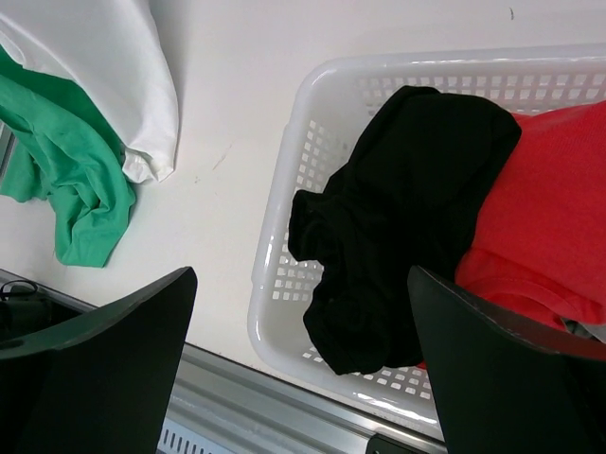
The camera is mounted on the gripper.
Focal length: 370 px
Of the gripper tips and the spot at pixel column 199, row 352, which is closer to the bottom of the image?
the spot at pixel column 199, row 352
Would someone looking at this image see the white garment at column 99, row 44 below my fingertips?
no
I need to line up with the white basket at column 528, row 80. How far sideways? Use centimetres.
right 16.2 centimetres
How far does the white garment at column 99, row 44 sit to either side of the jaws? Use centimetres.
left 24.4 centimetres
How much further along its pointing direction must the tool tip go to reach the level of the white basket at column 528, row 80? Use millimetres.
169 millimetres
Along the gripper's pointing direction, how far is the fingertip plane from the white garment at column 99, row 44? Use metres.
0.370 metres
